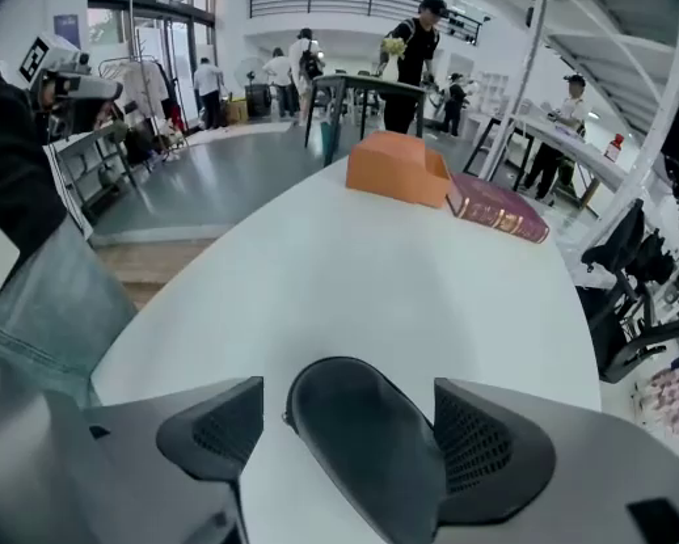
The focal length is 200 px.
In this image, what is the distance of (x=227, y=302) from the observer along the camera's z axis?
206 mm

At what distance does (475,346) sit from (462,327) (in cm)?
2.7

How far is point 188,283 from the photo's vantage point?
0.219 metres

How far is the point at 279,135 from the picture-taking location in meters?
2.525

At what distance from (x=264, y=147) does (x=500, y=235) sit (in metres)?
2.610

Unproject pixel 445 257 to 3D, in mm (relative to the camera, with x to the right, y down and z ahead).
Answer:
(157, -23, 273)

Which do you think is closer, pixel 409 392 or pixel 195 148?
pixel 409 392

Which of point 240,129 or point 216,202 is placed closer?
point 216,202

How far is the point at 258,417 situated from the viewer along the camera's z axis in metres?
0.074

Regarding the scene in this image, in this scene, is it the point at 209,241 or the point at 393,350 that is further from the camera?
the point at 209,241

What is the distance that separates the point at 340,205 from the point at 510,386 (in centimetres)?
36.0

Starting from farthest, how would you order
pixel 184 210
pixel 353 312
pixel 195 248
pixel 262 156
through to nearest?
pixel 262 156, pixel 184 210, pixel 195 248, pixel 353 312

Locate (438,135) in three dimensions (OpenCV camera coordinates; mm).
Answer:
(2190, -3114, 3709)

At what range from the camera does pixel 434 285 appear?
238mm

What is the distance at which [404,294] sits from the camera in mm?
226

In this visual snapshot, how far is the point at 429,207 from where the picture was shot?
366 millimetres

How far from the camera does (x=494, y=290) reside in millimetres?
237

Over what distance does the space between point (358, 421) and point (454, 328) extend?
15.7 centimetres

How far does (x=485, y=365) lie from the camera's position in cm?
16.8

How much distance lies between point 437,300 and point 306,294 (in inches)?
6.11

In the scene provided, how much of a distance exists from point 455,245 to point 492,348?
174 mm

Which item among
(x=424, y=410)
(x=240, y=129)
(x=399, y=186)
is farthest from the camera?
(x=240, y=129)

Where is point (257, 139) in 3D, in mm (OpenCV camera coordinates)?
(-1151, -1853, 2406)
